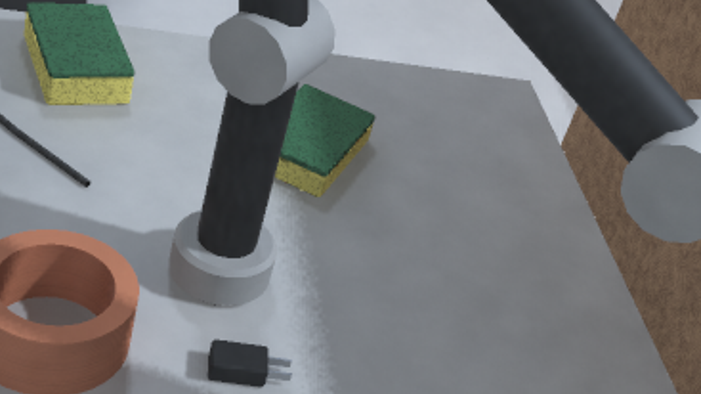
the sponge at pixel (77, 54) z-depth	1001 millimeters.
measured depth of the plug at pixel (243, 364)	791 millimeters.
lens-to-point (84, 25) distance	1039 millimeters.
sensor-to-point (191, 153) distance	988 millimeters.
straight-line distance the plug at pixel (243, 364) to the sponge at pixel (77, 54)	348 millimeters.
